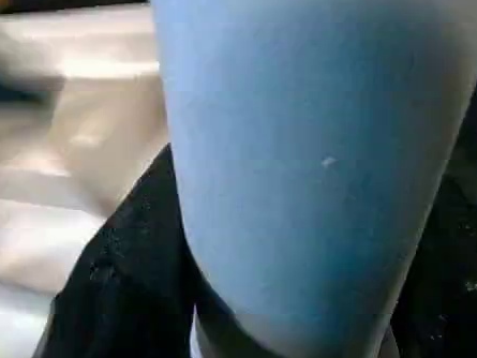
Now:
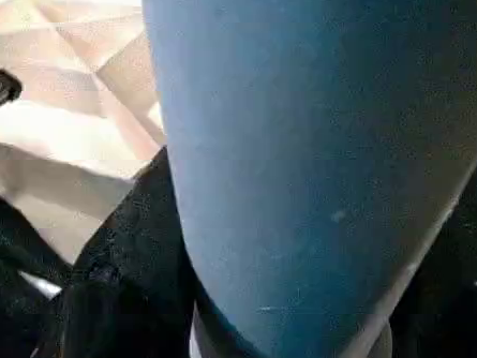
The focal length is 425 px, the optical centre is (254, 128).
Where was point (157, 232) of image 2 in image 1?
on the gripper
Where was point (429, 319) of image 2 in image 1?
on the gripper
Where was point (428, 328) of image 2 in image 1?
on the gripper
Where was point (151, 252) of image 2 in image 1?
on the gripper
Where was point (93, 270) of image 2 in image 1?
on the gripper
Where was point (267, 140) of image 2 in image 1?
out of view
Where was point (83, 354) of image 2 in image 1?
on the gripper
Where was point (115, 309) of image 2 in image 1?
on the gripper
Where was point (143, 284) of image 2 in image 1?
on the gripper
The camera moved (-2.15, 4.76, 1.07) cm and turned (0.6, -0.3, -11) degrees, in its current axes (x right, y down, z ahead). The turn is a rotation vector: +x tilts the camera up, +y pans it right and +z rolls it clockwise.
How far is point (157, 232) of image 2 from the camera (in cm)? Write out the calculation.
Same point in image 1: it moves with the camera, so can't triangulate
Estimated depth ~ 7.2 cm
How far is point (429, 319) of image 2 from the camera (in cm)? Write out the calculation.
Same point in image 1: it moves with the camera, so can't triangulate
Estimated depth ~ 6.7 cm
